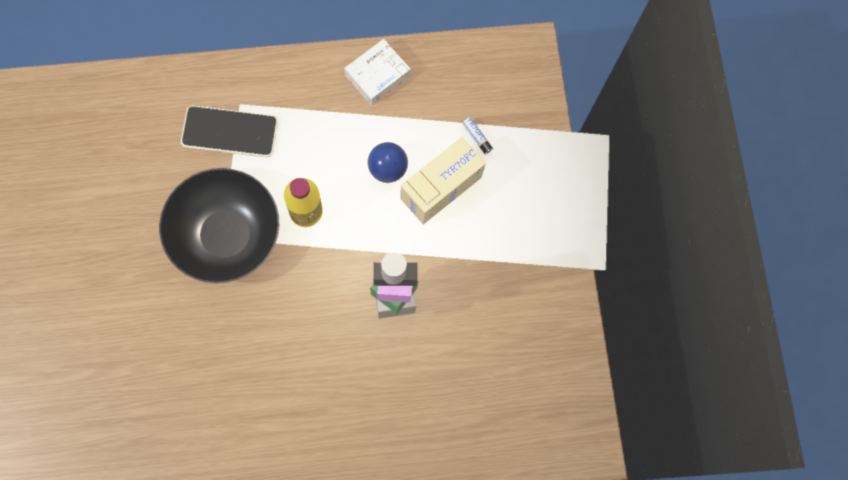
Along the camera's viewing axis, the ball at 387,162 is 156 cm out.
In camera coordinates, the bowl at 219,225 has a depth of 158 cm.
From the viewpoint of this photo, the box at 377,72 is 163 cm away.
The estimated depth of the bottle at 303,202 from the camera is 149 cm.
